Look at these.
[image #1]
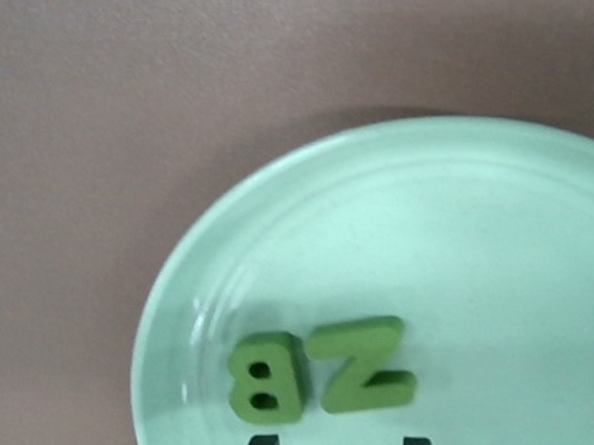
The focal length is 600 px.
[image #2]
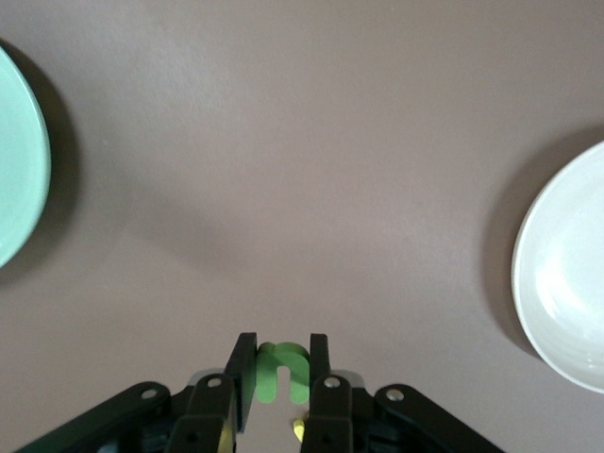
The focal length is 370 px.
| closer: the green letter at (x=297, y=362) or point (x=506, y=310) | green letter at (x=297, y=362) |
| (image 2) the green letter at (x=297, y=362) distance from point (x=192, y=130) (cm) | 19 |
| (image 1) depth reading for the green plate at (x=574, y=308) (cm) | 17 |
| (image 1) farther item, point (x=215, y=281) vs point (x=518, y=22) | point (x=215, y=281) |
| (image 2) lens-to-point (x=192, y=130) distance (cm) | 26 |
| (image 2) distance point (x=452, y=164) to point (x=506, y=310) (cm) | 13 |
